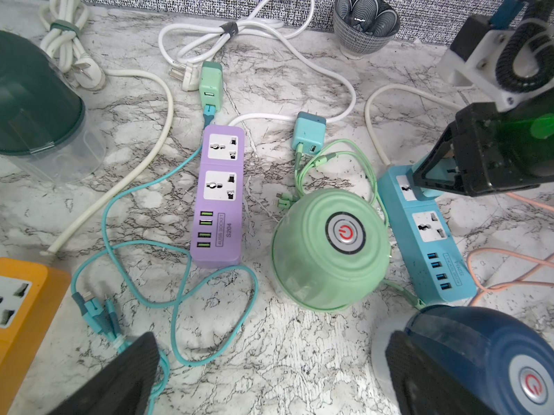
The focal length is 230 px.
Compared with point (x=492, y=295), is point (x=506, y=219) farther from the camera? Yes
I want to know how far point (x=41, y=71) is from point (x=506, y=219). The distance is about 545 mm.
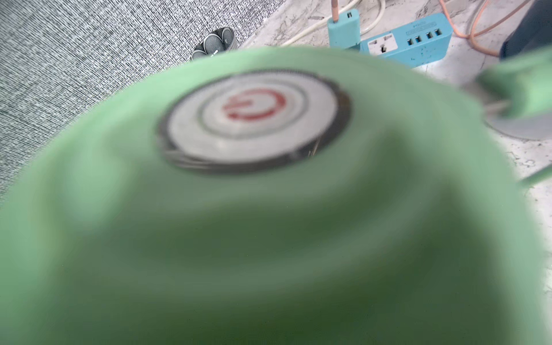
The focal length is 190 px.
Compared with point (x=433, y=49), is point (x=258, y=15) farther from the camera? Yes
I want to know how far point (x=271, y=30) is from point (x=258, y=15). The distance is about 91 mm.
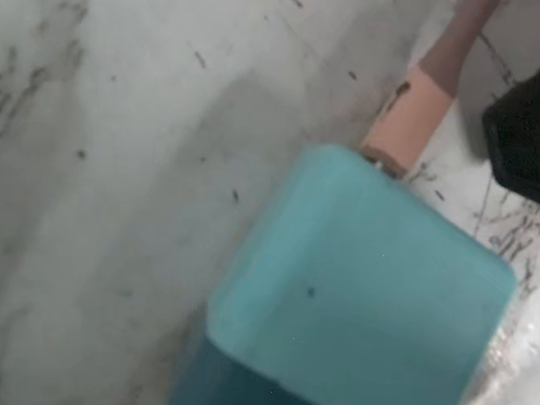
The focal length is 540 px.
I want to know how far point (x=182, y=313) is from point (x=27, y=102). The distance is about 38 mm.
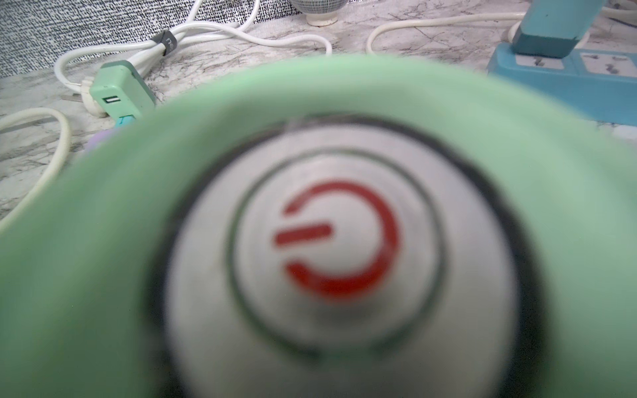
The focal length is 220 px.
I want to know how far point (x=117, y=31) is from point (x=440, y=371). The distance is about 524 mm.
